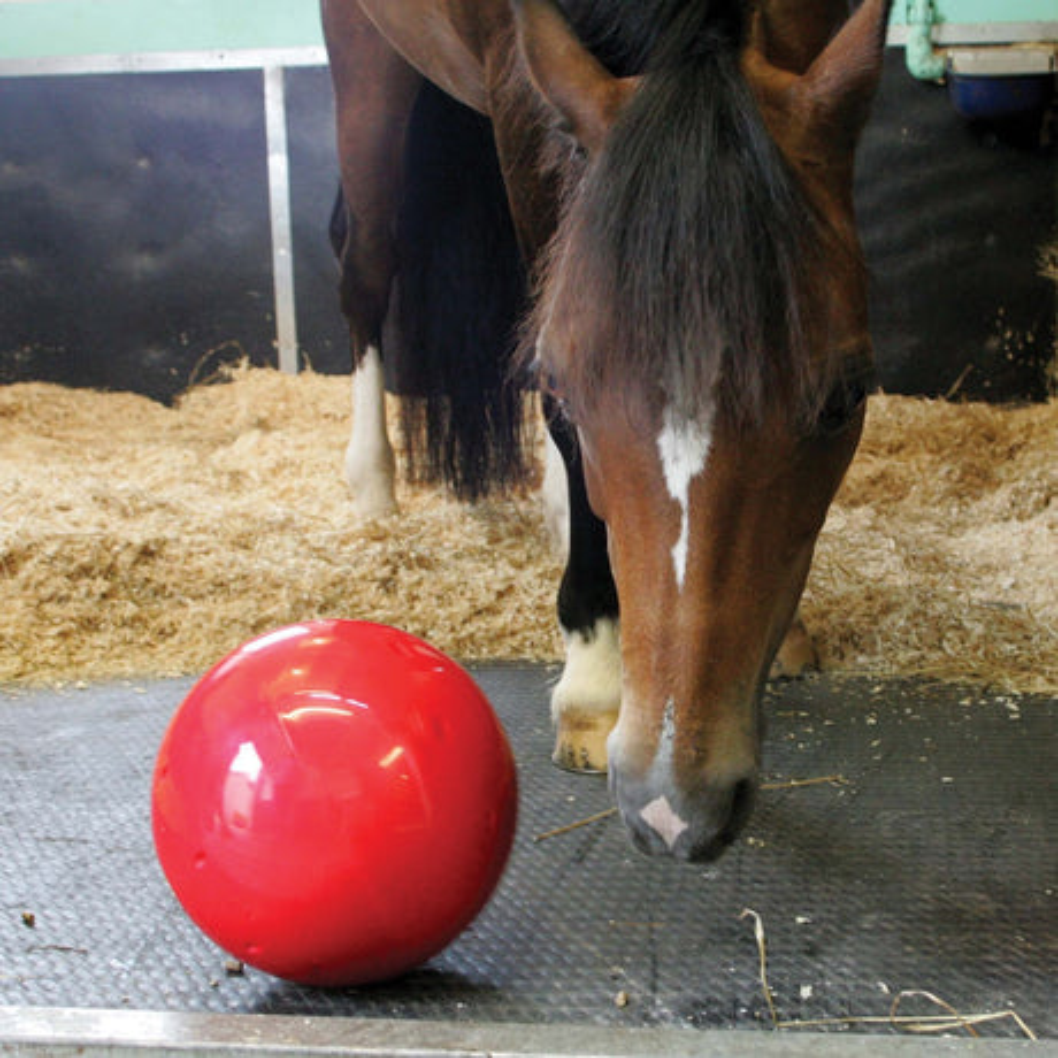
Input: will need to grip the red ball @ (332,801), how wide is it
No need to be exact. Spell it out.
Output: thirty centimetres
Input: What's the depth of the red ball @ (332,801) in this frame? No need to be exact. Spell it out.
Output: one hundred forty-six centimetres
